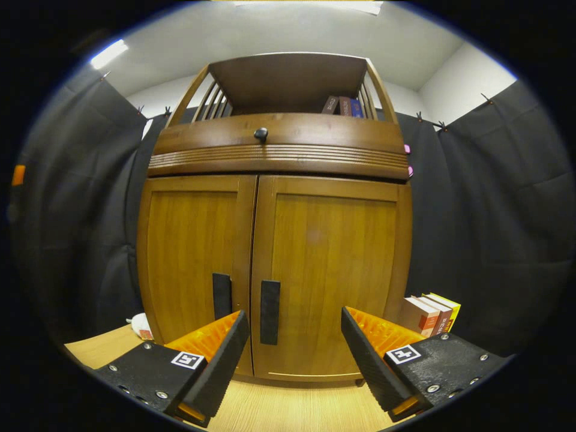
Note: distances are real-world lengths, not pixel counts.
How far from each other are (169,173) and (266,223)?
0.873ft

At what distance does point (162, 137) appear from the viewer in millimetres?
395

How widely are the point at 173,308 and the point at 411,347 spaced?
1.519 feet

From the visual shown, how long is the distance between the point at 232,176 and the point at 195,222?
0.131 metres

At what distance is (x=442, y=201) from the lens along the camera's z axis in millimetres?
888

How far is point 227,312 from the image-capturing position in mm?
303

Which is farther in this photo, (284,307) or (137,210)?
(137,210)

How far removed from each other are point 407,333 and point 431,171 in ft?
4.083

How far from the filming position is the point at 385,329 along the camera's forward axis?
0.309 ft

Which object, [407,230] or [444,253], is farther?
[444,253]

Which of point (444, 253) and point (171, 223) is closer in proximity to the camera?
point (171, 223)

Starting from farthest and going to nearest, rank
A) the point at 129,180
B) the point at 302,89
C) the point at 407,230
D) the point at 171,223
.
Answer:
the point at 129,180 → the point at 302,89 → the point at 171,223 → the point at 407,230

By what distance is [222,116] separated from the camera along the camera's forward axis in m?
0.779

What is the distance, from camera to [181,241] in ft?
1.172

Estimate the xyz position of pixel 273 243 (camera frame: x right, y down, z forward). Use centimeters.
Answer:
(-2.6, 5.8, 34.7)

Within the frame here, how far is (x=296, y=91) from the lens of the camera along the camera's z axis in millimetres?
733

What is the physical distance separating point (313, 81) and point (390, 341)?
95.6 centimetres

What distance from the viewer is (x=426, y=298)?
48.0cm

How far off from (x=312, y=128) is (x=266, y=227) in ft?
0.815

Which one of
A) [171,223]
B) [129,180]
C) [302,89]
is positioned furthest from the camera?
[129,180]

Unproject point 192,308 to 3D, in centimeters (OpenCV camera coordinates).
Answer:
(-21.1, 22.8, 33.9)

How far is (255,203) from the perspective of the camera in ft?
1.171

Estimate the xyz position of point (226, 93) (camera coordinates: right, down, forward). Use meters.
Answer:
(-0.307, -0.695, 0.738)
